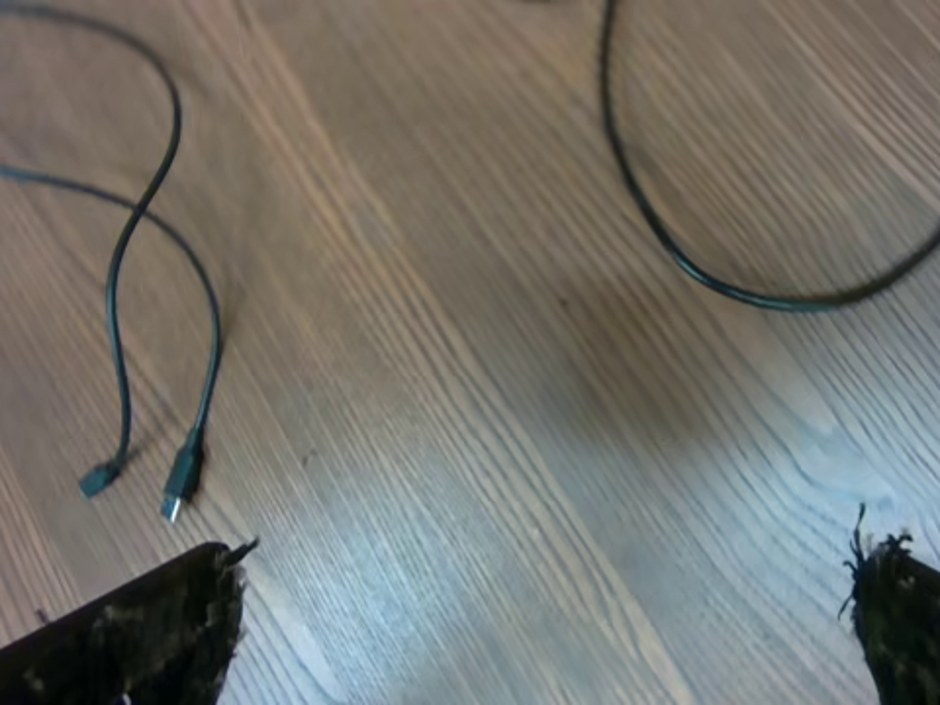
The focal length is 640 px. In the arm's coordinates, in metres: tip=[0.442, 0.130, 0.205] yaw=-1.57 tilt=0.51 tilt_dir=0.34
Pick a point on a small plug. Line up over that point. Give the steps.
Small plug: at (187, 469)
Where the gripper would land: (631, 433)
Gap right in the image ≈ -0.241 m
Gap up in the image ≈ -0.027 m
Image right, in the arm's axes = (cos(yaw), sin(yaw)) = (cos(-1.57), sin(-1.57)) = (0.001, -1.000)
Image up, in the arm's axes = (-sin(yaw), cos(yaw)) = (1.000, 0.001)
Move = gap right × image right + gap up × image up = -0.241 × (0.001, -1.000) + (-0.027) × (1.000, 0.001) = (-0.027, 0.241) m
Goal = tip + move = (0.442, 0.130) + (-0.027, 0.241) = (0.415, 0.371) m
Distance to move = √((-0.027)² + 0.241²) = 0.243 m
Lined up to begin with (within 0.02 m)? 0.243 ≥ 0.02, so no
